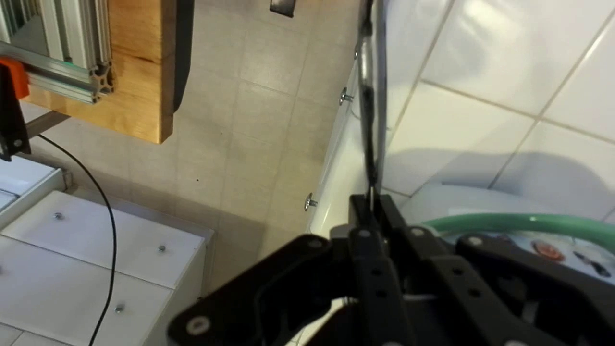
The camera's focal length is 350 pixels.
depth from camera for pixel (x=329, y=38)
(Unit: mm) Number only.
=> 1200
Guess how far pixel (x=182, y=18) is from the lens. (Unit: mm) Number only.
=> 381
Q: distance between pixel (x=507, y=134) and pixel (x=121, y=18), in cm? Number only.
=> 36.8
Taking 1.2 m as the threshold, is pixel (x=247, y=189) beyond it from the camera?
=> Yes
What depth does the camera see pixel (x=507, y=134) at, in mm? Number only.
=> 302
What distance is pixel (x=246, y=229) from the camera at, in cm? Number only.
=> 183.1
